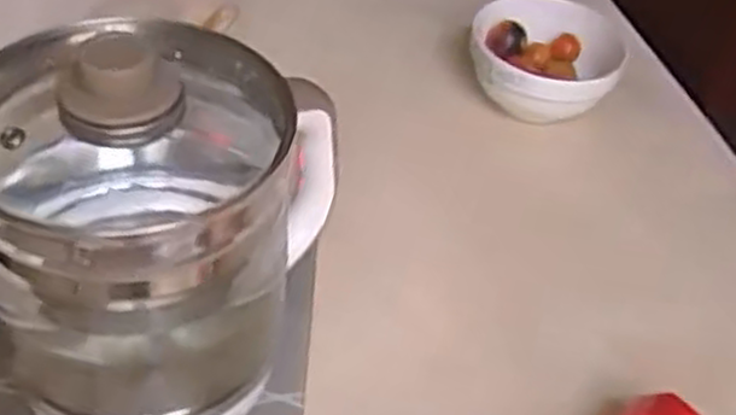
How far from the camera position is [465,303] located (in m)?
0.635

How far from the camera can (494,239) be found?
0.689 meters

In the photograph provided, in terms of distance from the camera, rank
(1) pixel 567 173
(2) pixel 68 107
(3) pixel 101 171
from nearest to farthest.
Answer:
(2) pixel 68 107 < (3) pixel 101 171 < (1) pixel 567 173

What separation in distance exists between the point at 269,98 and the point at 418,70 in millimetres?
409

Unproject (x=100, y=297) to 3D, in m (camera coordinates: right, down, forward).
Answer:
(-0.114, 0.038, 0.386)

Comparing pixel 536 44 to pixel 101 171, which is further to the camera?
pixel 536 44

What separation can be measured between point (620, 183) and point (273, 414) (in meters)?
0.370

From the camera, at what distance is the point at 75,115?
0.384 meters

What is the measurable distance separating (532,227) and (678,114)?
214 millimetres

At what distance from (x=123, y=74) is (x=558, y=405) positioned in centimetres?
34.4

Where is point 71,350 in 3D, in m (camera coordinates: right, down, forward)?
(-0.145, 0.070, 0.444)

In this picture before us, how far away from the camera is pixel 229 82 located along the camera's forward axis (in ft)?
1.538

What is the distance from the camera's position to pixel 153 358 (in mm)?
465

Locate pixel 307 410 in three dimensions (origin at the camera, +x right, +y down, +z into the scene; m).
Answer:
(-0.035, 0.116, 0.519)

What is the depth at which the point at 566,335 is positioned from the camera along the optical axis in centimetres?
61.4

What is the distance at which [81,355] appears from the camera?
44.4 cm

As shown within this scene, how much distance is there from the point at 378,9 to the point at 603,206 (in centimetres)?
31.1

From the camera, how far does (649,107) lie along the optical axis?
0.824 m

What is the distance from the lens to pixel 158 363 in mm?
467

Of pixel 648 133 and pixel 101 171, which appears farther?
pixel 648 133

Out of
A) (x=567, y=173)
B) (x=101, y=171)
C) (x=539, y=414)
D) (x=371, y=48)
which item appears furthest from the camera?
(x=371, y=48)

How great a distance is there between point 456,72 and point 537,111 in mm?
108

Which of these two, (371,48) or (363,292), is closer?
(363,292)
